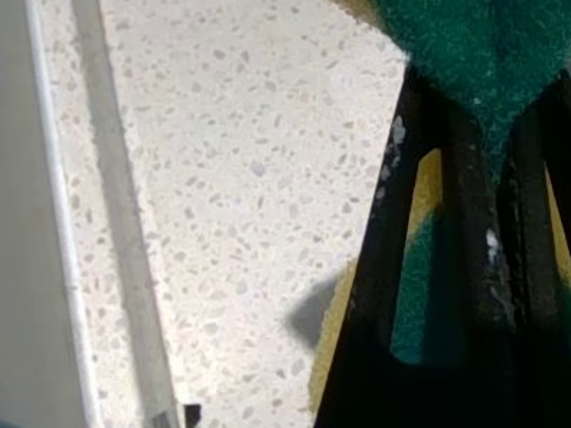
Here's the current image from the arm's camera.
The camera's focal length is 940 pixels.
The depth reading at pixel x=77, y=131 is 12 inches.
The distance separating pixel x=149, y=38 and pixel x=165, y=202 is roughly 3 inches.
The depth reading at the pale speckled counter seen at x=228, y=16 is 15 inches.
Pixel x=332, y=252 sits 13 inches from the camera.
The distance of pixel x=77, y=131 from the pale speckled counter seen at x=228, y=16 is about 4 inches.
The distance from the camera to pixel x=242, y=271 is 13 inches.
